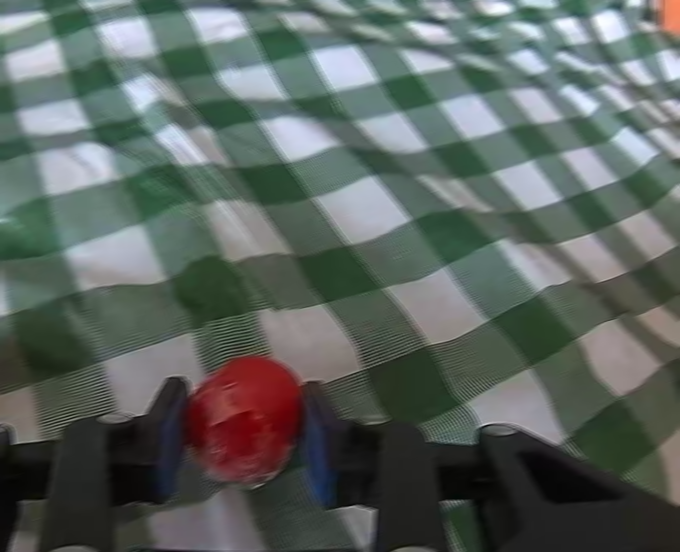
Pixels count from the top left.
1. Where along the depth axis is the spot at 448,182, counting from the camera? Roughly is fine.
296 mm.
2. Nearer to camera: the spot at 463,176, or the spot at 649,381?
The spot at 649,381.
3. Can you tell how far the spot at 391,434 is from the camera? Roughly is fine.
96 mm.
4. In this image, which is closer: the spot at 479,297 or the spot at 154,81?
The spot at 479,297.
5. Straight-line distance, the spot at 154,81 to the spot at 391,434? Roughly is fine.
262 mm.
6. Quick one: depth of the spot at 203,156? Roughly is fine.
253 mm.
